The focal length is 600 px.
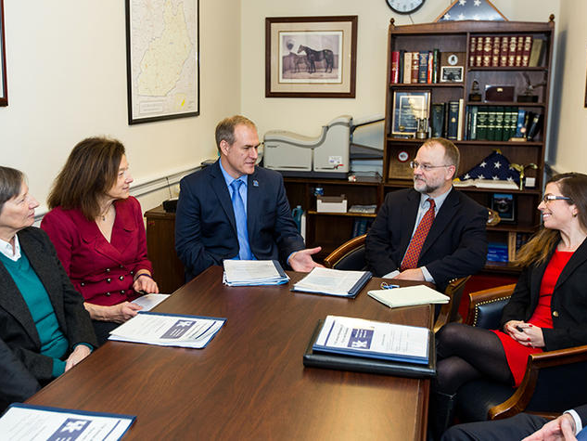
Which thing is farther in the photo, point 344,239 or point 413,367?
point 344,239

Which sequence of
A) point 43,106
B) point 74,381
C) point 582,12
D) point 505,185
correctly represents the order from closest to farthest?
point 74,381 < point 43,106 < point 582,12 < point 505,185

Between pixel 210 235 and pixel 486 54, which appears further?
pixel 486 54

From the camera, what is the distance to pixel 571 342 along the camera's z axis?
87.8 inches

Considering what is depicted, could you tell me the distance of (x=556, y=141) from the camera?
488cm

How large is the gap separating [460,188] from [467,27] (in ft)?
4.17

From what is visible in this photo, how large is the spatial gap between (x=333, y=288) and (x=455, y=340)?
55cm

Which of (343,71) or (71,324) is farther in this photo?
(343,71)

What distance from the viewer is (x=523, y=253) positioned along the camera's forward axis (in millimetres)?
2674

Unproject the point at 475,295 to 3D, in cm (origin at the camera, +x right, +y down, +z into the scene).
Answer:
(81, 33, 268)

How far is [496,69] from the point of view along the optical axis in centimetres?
483

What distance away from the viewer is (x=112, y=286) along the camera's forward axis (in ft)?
8.56

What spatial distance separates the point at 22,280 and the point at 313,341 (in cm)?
104

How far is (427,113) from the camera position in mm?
5034

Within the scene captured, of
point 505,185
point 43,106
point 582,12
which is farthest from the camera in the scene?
point 505,185

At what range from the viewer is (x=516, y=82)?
5087mm

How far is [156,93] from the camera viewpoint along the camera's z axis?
3.96 metres

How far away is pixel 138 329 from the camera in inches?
72.1

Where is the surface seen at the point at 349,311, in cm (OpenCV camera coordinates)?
(19, 31, 205)

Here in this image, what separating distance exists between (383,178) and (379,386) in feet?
12.2

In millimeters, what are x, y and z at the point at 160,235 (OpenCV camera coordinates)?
(-831, 93, 3732)

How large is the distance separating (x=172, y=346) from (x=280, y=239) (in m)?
1.60

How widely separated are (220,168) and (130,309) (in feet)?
3.59
